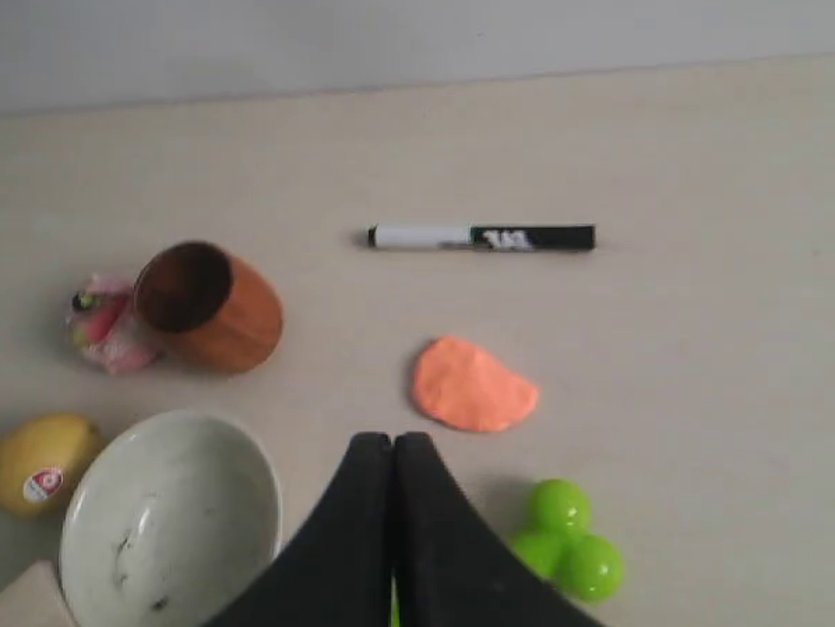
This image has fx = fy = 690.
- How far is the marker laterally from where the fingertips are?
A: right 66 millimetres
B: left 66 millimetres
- A
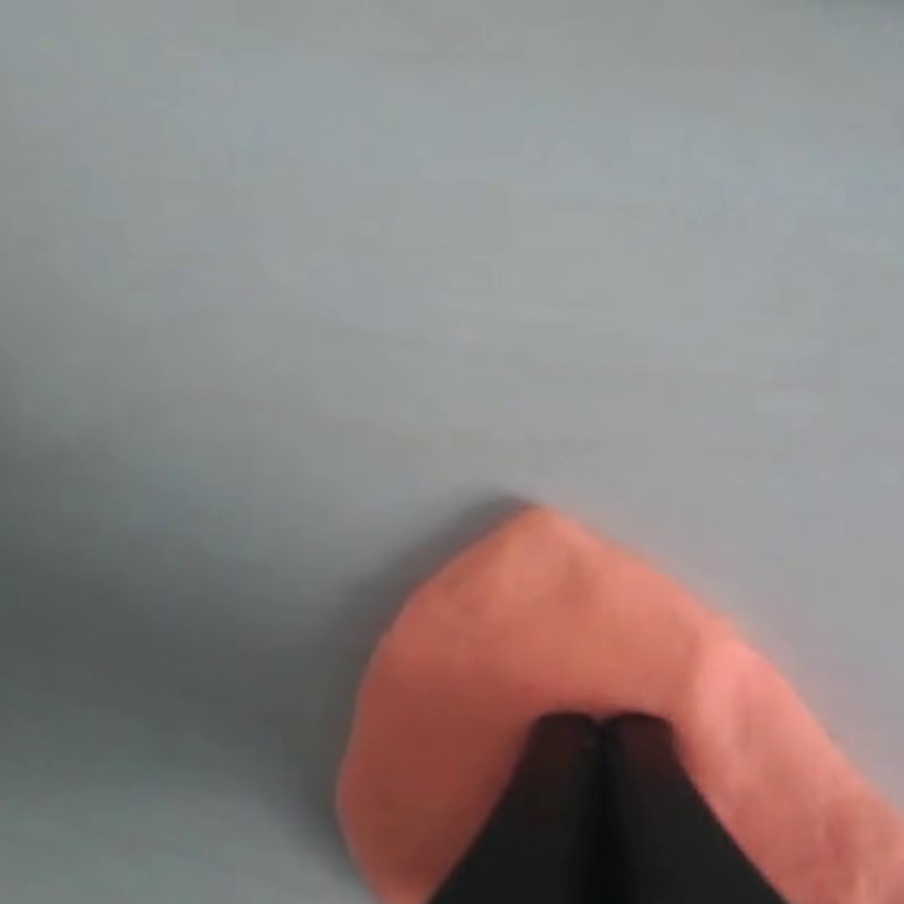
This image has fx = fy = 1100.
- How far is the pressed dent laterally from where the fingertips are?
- left 6 millimetres
